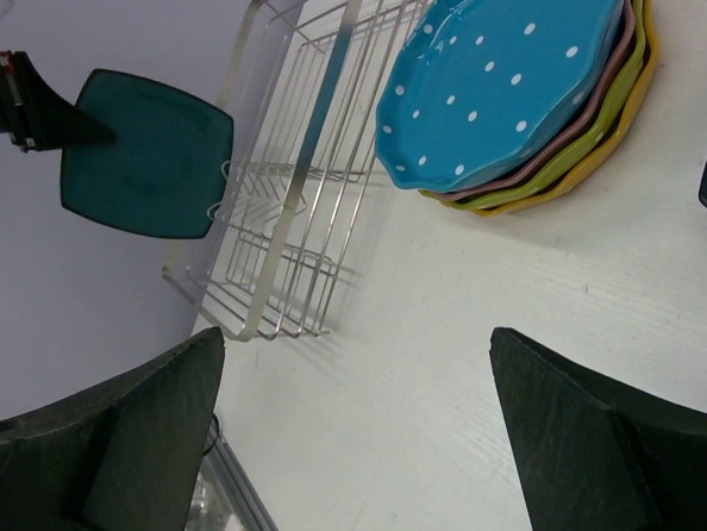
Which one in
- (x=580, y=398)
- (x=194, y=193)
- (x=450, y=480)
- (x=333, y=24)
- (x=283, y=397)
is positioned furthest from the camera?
(x=333, y=24)

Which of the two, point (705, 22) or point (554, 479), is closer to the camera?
point (554, 479)

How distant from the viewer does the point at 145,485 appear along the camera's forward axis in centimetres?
9.5

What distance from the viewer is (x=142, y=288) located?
817 millimetres

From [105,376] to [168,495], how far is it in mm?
829

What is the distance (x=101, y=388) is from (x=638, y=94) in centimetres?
31.5

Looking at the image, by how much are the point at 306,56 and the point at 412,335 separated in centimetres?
51.9

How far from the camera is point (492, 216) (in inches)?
13.44

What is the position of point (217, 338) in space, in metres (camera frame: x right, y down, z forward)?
(-0.042, 0.022, 0.144)

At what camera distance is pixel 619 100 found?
26.8 cm

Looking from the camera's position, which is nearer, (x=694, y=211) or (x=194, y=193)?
(x=694, y=211)

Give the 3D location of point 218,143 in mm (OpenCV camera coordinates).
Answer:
(-173, -156, 600)

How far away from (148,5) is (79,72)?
0.15 metres

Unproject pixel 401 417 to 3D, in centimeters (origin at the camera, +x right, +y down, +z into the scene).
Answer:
(4.0, 12.6, 38.9)

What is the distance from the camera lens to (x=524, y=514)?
0.29 metres

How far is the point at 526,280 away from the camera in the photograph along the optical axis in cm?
32.8

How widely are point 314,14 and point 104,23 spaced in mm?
316

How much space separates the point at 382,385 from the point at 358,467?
76 millimetres

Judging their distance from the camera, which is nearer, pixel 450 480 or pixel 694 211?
pixel 694 211

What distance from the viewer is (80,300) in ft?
2.53

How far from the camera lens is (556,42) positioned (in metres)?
0.28

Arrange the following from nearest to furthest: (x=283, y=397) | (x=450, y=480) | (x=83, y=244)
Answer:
(x=450, y=480), (x=283, y=397), (x=83, y=244)

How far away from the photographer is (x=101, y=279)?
2.560 feet
